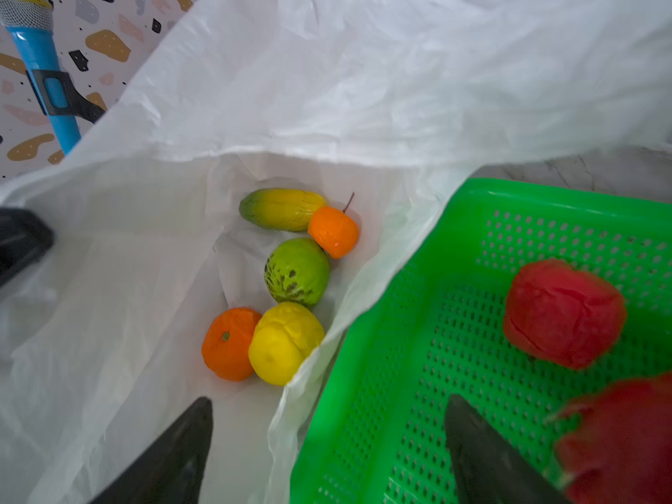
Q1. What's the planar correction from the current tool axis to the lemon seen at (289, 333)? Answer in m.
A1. The gripper should go 0.033 m left and 0.090 m down.

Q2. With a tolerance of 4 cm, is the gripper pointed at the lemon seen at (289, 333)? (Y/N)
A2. N

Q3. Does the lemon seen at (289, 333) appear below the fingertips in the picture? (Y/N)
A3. N.

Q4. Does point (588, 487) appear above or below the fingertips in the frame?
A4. Point (588, 487) appears below the fingertips in the frame.

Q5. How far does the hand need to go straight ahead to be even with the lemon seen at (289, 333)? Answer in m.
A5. Estimated 0.135 m.

